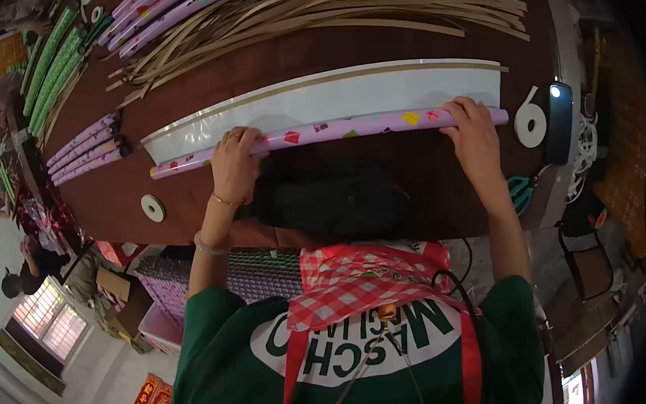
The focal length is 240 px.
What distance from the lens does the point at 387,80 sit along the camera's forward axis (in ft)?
1.031

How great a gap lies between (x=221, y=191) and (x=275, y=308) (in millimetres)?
188

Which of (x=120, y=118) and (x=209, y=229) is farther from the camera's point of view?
(x=120, y=118)

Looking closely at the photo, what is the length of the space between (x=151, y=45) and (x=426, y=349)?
609 millimetres

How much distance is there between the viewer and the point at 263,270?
1018mm

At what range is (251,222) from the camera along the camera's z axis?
497mm

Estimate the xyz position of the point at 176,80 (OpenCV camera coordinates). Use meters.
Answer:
(-0.264, -0.230, 0.343)

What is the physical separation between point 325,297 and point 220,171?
235 mm

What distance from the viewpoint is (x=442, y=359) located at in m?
0.161

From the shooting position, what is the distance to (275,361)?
19.2cm

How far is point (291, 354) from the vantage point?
0.193 meters

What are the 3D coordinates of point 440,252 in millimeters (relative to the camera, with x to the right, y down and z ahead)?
(256, 105, 464)

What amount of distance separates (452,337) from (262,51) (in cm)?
44.5

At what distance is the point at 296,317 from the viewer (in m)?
0.247

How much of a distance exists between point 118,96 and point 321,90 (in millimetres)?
470

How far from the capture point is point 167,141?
41.9cm

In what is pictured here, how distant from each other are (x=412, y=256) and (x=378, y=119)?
25.8cm

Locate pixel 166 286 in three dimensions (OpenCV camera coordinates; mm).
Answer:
(-920, 507, 1141)

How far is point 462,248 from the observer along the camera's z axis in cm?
139.6
